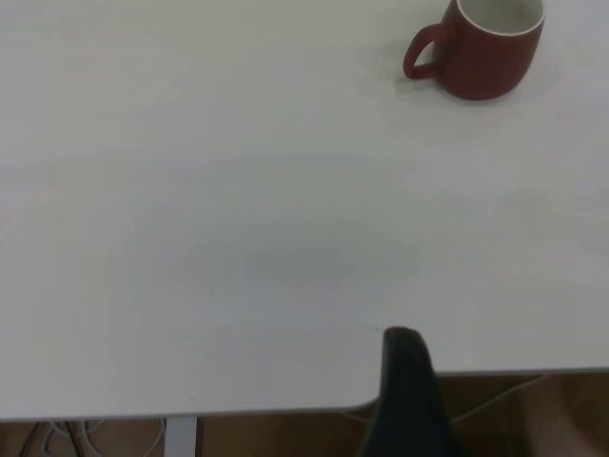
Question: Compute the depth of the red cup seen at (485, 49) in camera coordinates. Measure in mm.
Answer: 501

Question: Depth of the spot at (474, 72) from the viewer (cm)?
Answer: 53.0

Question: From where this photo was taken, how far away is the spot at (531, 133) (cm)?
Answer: 55.9

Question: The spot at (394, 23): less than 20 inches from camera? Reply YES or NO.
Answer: NO

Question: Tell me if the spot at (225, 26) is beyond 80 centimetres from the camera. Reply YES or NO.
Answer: NO

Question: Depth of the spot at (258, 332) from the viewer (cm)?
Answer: 47.3

